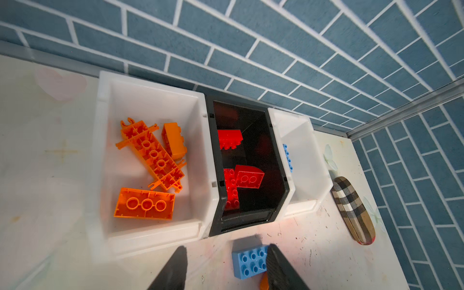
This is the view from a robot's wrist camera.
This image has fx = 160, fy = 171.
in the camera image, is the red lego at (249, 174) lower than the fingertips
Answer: no
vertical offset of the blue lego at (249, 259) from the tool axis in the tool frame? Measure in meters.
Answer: 0.151 meters down
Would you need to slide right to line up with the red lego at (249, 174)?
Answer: yes
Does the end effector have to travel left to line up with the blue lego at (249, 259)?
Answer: no
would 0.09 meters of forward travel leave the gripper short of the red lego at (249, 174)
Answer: yes
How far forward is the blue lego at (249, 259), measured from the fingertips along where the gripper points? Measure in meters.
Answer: 0.089 meters
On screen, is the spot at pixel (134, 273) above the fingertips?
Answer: no
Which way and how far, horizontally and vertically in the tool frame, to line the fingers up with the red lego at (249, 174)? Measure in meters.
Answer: 0.038 meters right, 0.067 meters down
